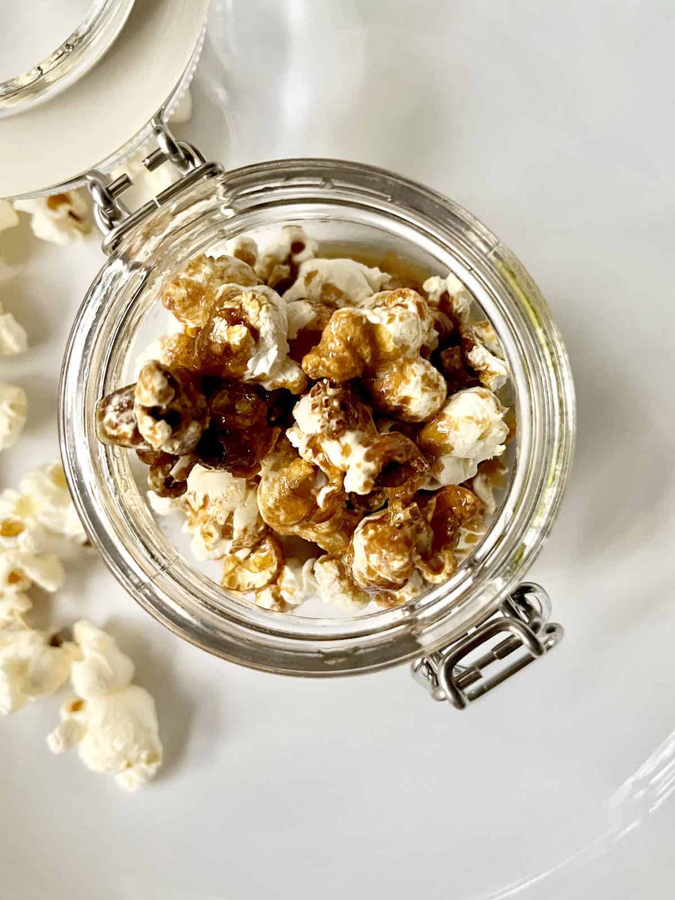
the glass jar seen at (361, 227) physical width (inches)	3.4
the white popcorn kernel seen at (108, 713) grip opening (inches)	0.8
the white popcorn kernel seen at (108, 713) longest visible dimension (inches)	1.3
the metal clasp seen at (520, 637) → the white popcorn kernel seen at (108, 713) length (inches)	3.1
